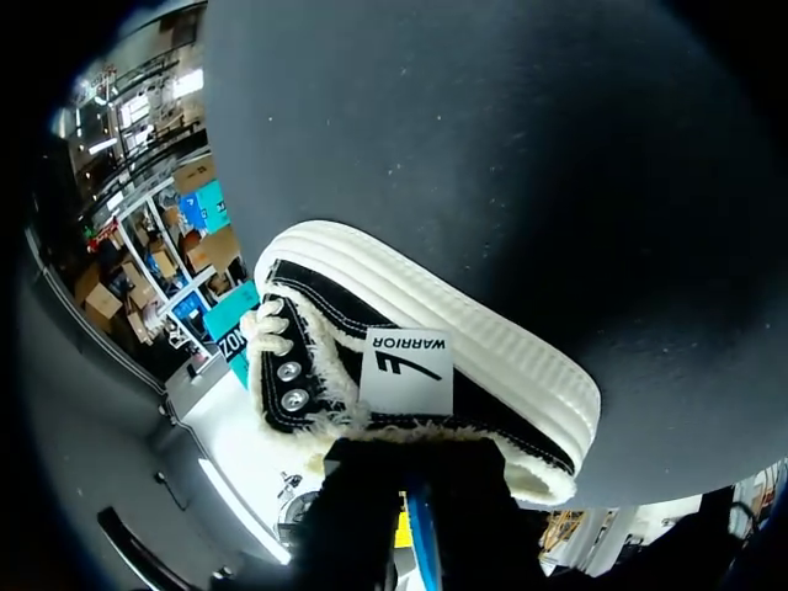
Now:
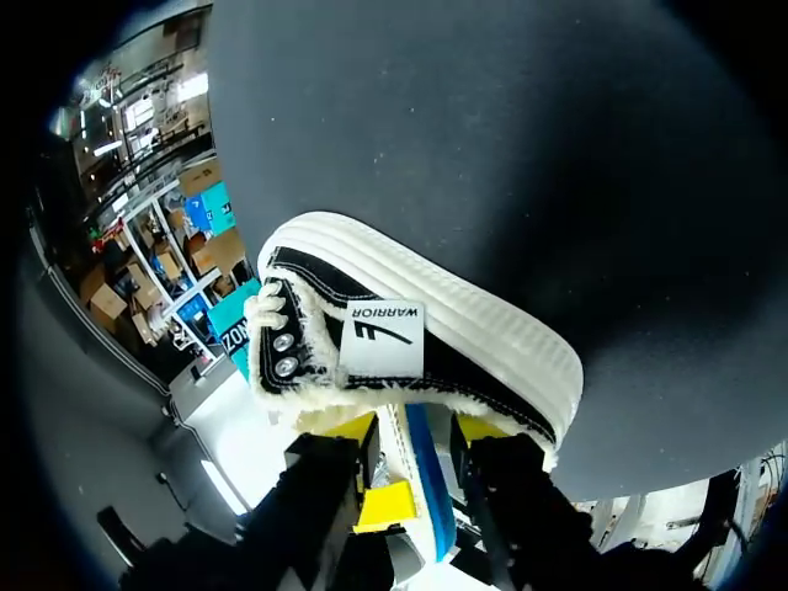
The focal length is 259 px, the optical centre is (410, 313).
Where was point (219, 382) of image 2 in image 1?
[215, 380]
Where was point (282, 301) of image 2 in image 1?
[285, 322]
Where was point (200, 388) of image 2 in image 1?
[196, 386]
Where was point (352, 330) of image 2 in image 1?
[374, 362]
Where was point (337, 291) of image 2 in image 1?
[349, 317]
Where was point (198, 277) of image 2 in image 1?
[193, 275]
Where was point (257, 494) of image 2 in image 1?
[255, 492]
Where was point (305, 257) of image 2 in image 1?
[310, 275]
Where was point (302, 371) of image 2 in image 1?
[315, 406]
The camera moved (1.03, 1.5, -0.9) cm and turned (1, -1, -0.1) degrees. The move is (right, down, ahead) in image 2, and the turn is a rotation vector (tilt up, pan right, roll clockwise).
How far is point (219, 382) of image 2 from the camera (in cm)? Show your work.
In image 1: (215, 380)
Lens distortion: too large to triangulate
Depth ≈ 298.2 cm
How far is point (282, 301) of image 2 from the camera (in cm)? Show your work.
In image 1: (285, 322)
Lens distortion: too large to triangulate
Depth ≈ 13.8 cm
